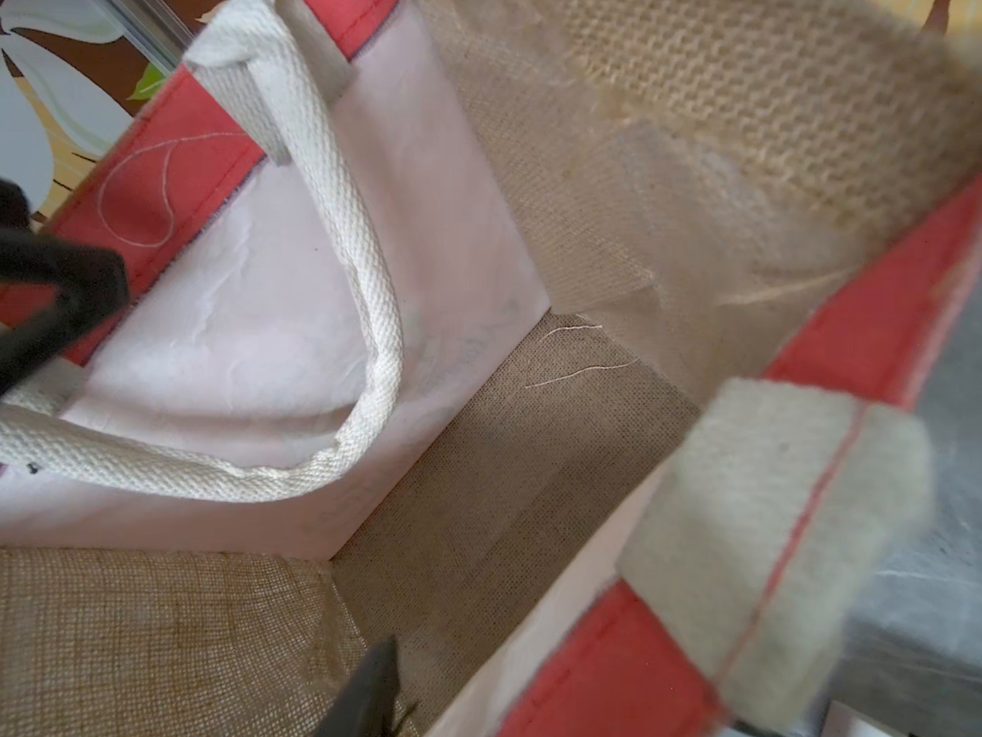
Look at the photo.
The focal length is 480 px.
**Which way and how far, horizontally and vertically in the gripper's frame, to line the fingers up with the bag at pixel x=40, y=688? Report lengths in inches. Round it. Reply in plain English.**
In the gripper's own frame, pointing the fingers straight at the bag at pixel x=40, y=688 calls for a shift of 6 inches to the left and 3 inches down.

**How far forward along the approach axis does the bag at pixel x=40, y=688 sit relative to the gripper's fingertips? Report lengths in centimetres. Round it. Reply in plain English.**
Along where the gripper points, the separation between its tips and the bag at pixel x=40, y=688 is 4 centimetres.

